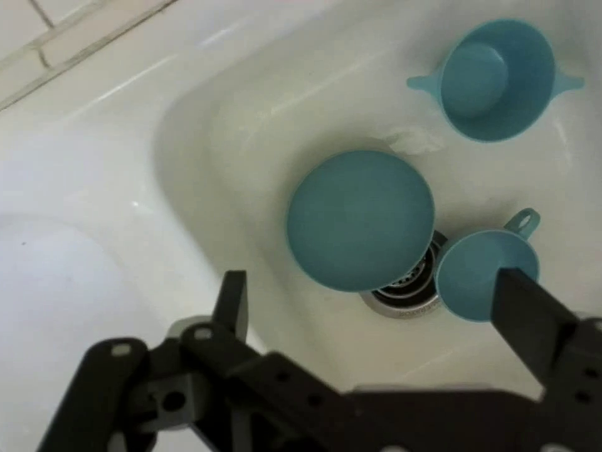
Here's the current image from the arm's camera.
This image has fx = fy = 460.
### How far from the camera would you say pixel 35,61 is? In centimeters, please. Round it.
Depth: 24 centimeters.

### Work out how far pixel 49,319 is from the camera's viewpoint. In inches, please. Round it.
Depth: 20 inches.

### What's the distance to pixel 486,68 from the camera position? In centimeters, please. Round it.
Roughly 43 centimeters from the viewpoint.

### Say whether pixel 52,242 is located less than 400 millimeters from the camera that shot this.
No

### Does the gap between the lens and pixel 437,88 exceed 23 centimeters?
Yes

